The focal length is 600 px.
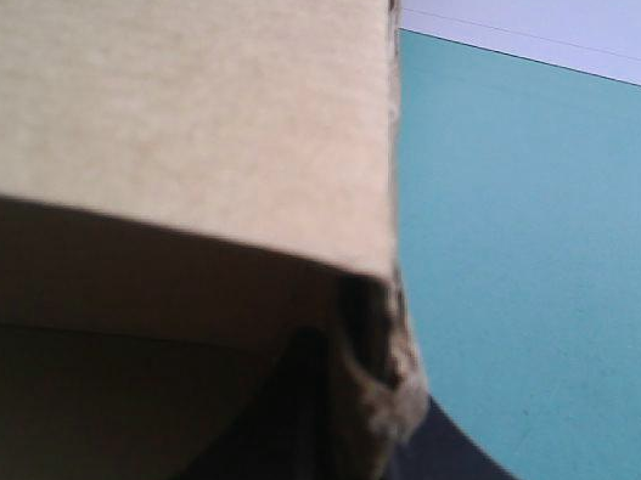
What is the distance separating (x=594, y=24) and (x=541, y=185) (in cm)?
23.0

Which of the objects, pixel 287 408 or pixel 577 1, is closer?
pixel 287 408

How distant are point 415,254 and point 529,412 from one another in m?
0.096

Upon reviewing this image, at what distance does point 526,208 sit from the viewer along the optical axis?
1.150 feet

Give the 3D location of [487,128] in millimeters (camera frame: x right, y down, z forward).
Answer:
(112, -75, 398)

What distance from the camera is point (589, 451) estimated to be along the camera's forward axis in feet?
0.851

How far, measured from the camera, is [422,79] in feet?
1.403

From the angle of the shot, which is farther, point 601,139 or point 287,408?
point 601,139

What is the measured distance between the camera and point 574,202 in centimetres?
35.8

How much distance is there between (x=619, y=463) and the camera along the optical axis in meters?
0.258

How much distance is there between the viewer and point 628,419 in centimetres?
27.1

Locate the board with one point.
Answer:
(167,108)

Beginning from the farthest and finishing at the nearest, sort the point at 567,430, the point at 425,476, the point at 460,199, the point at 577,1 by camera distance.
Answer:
the point at 577,1
the point at 460,199
the point at 567,430
the point at 425,476

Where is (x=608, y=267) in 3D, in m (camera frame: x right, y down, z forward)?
(0.157, 0.015, 0.327)

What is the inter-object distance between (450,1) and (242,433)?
1.650 feet

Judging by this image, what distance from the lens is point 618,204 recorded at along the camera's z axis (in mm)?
360

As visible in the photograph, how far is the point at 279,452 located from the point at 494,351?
229 mm

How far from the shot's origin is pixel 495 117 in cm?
40.5
